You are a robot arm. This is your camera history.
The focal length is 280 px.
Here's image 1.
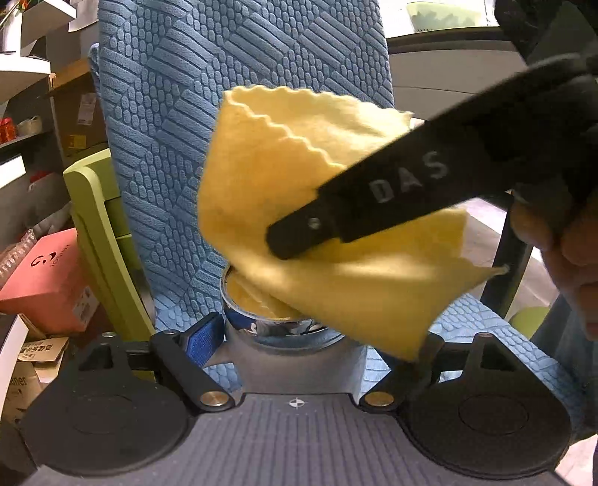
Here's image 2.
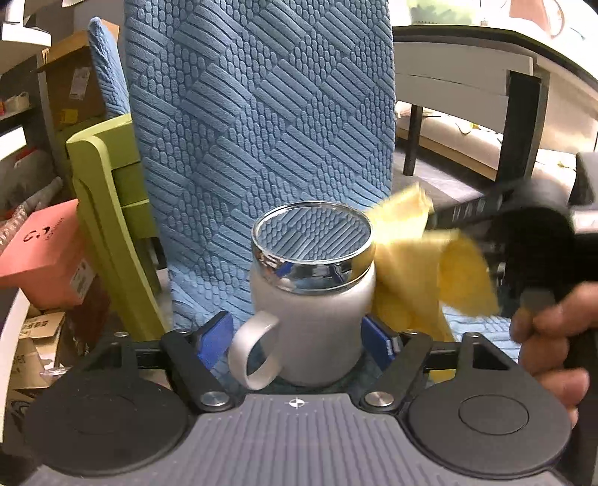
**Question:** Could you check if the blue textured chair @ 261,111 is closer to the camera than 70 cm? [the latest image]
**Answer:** Yes.

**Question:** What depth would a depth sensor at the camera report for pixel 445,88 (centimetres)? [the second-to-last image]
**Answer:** 42.5 cm.

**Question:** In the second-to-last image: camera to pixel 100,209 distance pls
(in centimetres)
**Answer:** About 35.8 cm.

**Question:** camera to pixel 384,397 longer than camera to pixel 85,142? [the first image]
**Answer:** No.

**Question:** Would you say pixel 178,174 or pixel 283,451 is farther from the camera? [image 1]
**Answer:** The farther one is pixel 178,174.

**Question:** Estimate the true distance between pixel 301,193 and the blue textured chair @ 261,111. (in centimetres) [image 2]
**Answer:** Looks like 11.7 cm.

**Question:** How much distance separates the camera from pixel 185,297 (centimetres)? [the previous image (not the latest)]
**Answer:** Estimated at 31.3 cm.

